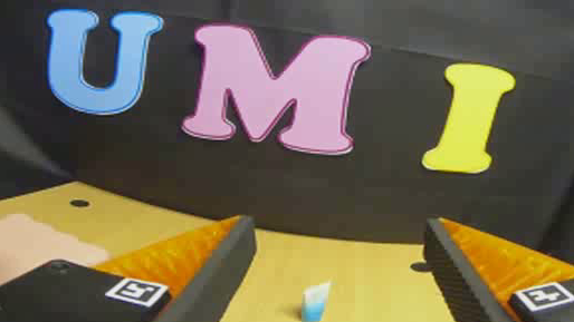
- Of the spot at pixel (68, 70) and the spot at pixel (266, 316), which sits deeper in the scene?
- The spot at pixel (68, 70)
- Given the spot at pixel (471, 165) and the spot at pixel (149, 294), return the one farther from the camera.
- The spot at pixel (471, 165)
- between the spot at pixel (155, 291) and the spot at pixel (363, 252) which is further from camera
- The spot at pixel (363, 252)
